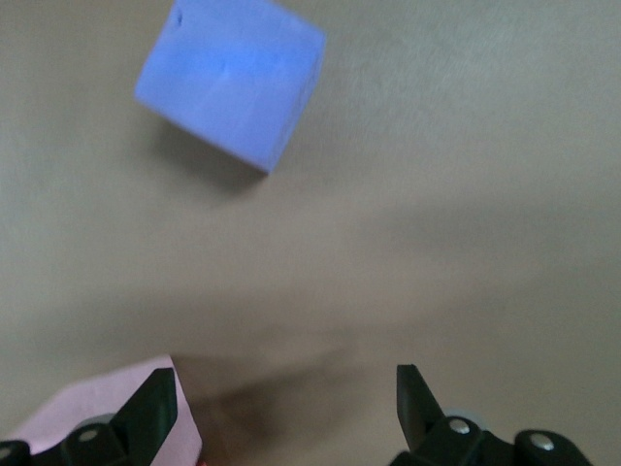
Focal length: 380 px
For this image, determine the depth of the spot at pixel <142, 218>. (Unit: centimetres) 21.3
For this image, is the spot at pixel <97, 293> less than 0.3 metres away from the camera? yes
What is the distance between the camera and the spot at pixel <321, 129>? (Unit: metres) 0.212
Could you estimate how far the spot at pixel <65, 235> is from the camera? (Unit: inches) 8.3
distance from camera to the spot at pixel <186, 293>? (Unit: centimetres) 21.9
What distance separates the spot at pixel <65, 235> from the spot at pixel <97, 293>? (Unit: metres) 0.038
